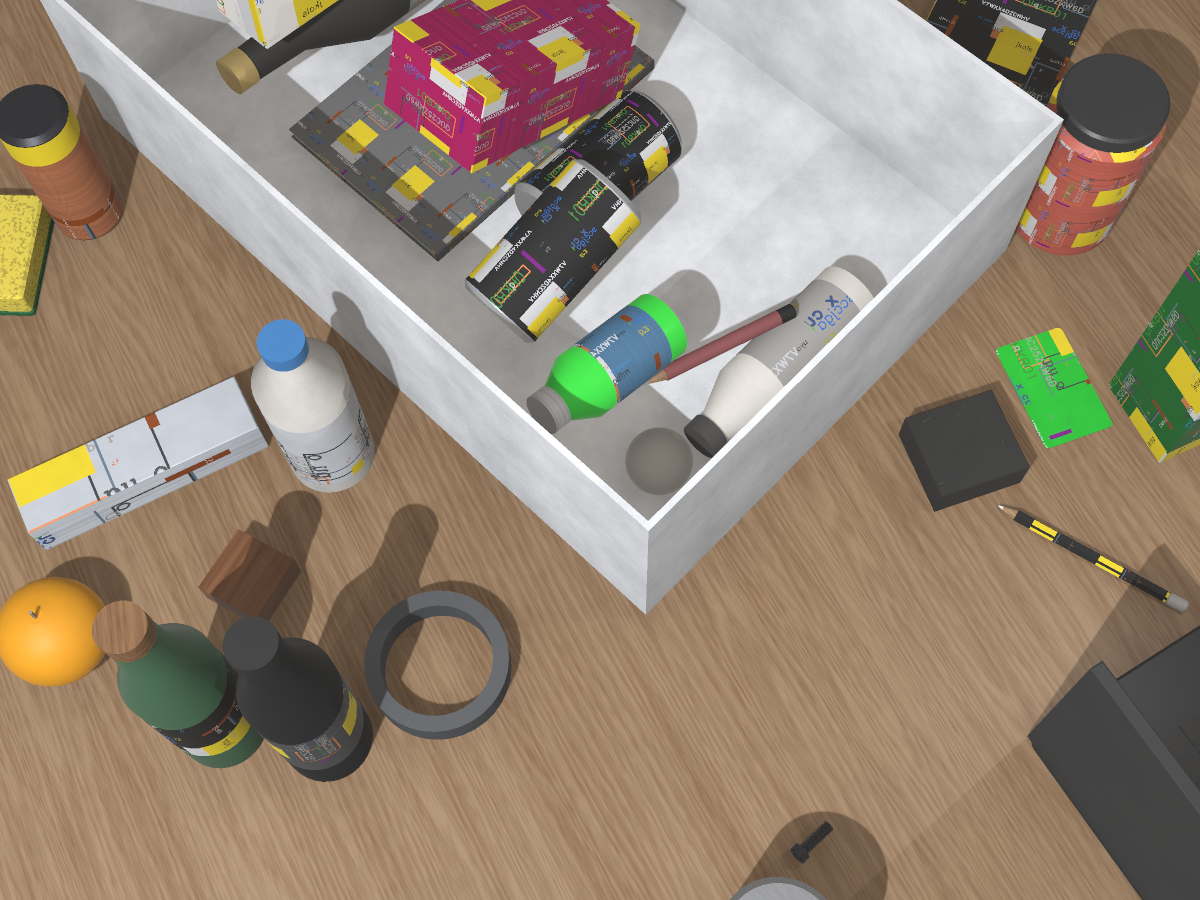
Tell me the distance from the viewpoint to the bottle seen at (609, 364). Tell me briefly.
102.0 centimetres, roughly.
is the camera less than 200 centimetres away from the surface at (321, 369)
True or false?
True
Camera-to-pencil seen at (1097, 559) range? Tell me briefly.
Depth: 106.5 centimetres.
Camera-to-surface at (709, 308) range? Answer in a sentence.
It's roughly 115.3 centimetres from the lens.
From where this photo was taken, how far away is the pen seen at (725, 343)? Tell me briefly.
Maybe 107.5 centimetres.
